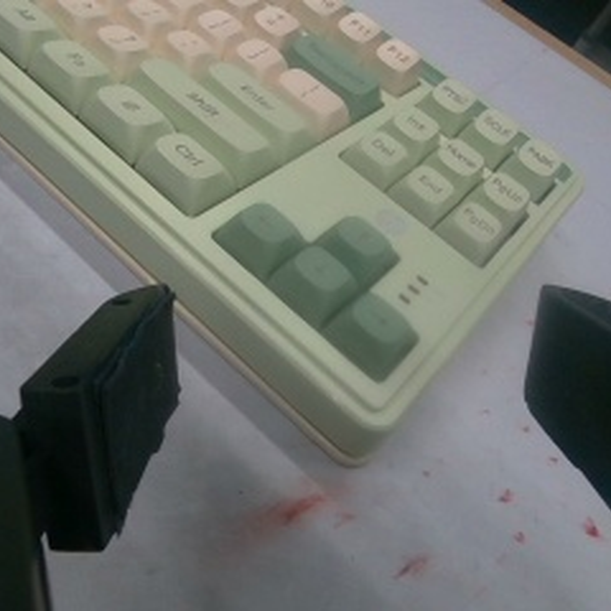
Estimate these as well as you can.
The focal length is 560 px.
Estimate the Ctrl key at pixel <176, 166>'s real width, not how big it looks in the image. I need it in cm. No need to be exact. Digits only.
2
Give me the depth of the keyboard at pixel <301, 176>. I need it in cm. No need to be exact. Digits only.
17
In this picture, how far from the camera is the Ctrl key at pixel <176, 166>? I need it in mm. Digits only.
146
